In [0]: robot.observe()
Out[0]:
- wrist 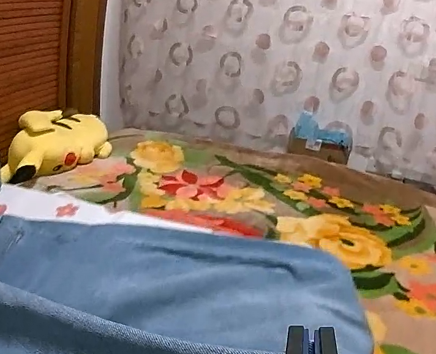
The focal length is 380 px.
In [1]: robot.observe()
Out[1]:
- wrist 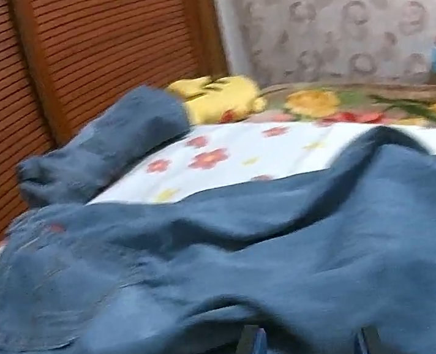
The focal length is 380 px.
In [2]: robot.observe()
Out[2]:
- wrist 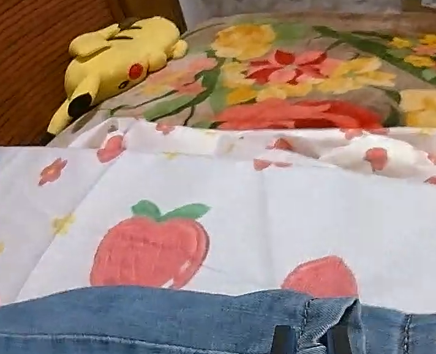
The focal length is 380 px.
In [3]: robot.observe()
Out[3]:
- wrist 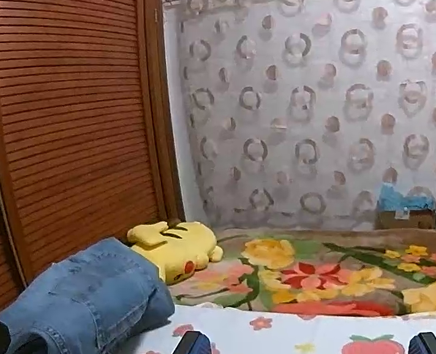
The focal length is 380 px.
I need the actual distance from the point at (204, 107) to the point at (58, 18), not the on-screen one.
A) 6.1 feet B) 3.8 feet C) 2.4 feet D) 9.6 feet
B)
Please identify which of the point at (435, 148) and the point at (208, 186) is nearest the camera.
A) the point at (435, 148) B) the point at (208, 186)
A)
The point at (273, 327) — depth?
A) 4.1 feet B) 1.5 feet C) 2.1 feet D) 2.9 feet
B)
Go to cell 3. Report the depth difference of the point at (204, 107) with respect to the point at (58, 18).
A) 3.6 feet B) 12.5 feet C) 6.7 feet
A)
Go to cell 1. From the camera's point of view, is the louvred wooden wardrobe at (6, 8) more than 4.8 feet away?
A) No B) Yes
A)
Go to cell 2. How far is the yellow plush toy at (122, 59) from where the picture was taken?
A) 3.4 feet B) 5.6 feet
A)
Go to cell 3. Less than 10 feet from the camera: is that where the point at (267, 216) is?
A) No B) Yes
B)
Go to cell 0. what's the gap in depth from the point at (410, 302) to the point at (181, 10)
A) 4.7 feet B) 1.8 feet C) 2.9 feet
A)
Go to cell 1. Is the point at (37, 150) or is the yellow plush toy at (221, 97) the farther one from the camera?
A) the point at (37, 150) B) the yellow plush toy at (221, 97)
B)
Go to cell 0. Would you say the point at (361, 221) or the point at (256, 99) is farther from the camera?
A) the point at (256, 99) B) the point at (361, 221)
A)
